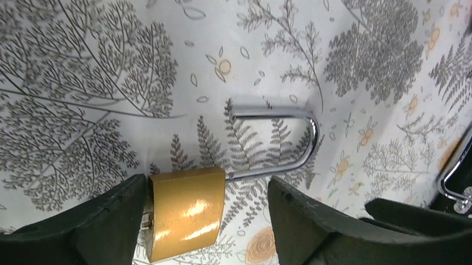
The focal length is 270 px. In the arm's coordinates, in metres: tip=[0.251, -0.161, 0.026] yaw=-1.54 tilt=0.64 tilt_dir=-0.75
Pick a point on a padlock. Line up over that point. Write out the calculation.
Padlock: pixel (182, 216)
Spot straight below the gripper: (201, 176)
Error right in the image ≈ -0.014 m
Error up in the image ≈ -0.022 m
Image right, in the arm's axes = (cos(yaw), sin(yaw)) = (cos(-1.54), sin(-1.54)) = (0.031, -1.000)
Image up, in the arm's axes = (-sin(yaw), cos(yaw)) = (1.000, 0.031)
Move = error right * image right + error up * image up = -0.014 * (0.031, -1.000) + (-0.022) * (1.000, 0.031) = (-0.022, 0.013) m
Goal = tip + move = (0.251, -0.161) + (-0.022, 0.013) = (0.229, -0.148) m
Distance to move = sqrt((-0.022)^2 + 0.013^2) = 0.026 m
Lined up before moving (within 0.02 m)? 0.026 >= 0.02, so no
